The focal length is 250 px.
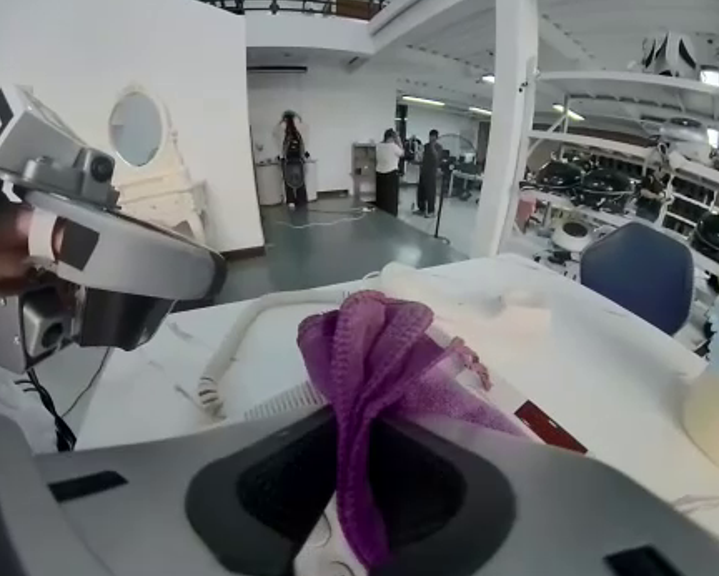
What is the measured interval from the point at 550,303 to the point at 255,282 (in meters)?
2.024

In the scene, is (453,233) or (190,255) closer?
(190,255)

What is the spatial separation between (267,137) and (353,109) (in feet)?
5.718

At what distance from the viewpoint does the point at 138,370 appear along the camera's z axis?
0.666 ft

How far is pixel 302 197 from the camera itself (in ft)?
13.939

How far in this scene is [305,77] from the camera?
3.554 meters

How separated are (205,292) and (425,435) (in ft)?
0.368

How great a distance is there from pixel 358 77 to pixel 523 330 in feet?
17.820

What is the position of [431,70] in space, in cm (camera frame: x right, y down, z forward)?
(136.1, -406.6, 369.9)

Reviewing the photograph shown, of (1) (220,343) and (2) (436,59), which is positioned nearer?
(1) (220,343)

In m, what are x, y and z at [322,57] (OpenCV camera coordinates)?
(-0.598, -3.654, 3.095)

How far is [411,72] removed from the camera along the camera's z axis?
12.864 ft

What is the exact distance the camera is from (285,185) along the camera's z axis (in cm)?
413.1

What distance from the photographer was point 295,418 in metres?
0.083

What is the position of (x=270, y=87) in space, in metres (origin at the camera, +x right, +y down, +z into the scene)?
(-1.520, -3.404, 3.434)

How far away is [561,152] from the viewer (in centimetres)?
165.9

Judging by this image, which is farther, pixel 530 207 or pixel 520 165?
pixel 530 207

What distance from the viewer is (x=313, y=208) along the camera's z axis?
414.5cm

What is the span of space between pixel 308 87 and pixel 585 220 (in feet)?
14.986

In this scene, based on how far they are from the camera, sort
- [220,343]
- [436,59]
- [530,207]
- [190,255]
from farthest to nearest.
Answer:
[530,207] > [436,59] > [220,343] > [190,255]

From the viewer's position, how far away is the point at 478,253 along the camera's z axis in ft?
7.042

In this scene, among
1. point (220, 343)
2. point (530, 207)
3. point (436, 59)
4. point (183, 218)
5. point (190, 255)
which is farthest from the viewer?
point (530, 207)

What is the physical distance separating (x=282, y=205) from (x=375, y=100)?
2802 mm
